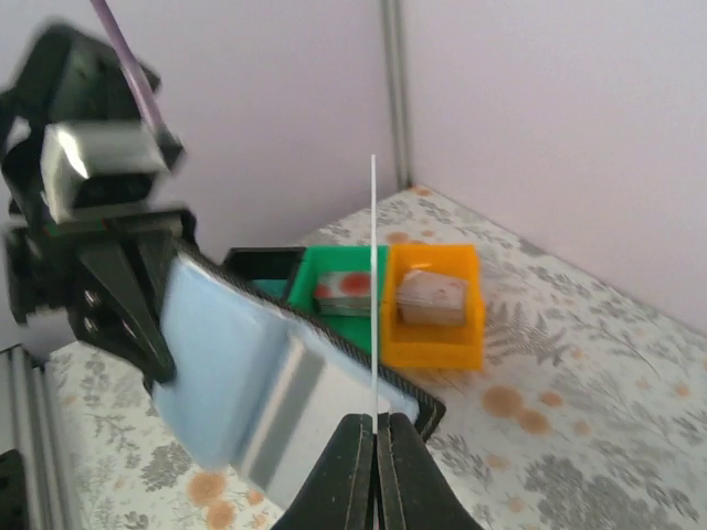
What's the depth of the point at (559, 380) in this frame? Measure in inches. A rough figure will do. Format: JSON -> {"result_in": 22}
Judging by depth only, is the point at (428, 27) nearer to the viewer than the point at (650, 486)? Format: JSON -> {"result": false}
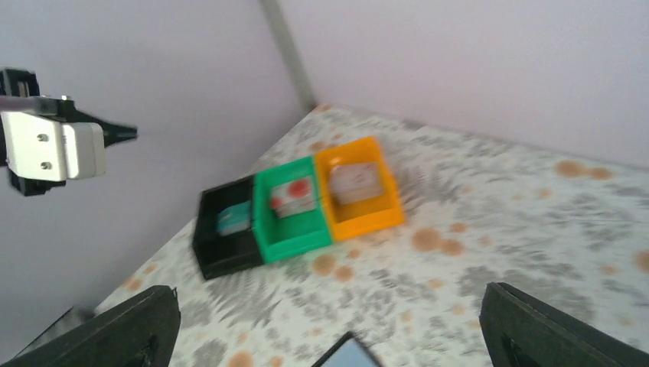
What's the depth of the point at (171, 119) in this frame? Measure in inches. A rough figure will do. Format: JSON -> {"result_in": 27}
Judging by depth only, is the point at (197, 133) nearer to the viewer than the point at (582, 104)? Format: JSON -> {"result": false}
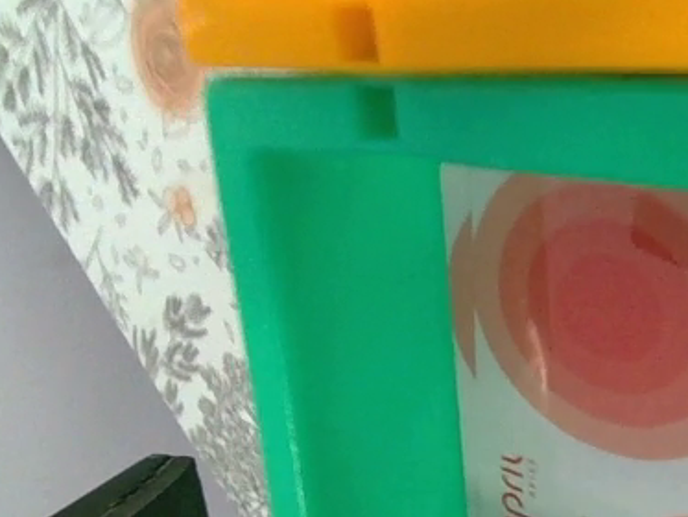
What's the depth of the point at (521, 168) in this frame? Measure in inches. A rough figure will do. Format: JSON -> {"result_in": 3}
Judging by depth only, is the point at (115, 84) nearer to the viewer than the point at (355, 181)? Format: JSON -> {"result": false}
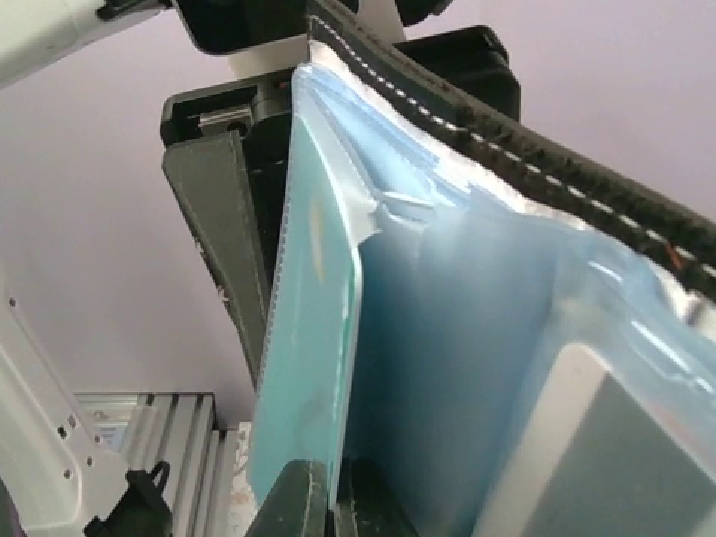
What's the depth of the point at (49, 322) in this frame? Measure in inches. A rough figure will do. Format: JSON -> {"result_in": 28}
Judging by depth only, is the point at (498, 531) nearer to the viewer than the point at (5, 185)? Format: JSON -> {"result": true}
